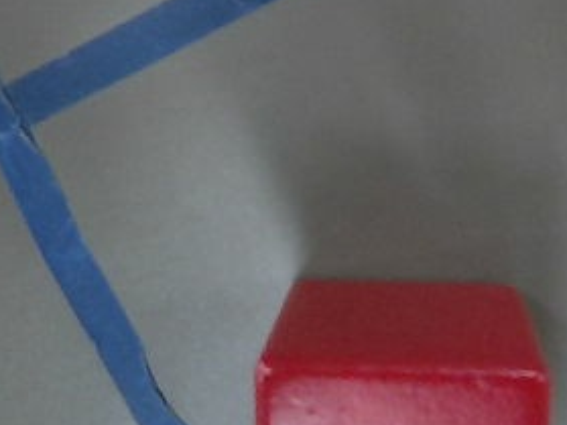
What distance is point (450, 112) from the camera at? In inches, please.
approximately 7.6 inches

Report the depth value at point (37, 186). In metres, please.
approximately 0.208 metres

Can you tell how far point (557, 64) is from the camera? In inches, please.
approximately 7.4 inches

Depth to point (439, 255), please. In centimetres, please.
approximately 20.0 centimetres

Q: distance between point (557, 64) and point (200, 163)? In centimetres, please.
approximately 7.7 centimetres

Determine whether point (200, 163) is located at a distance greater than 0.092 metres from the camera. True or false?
true

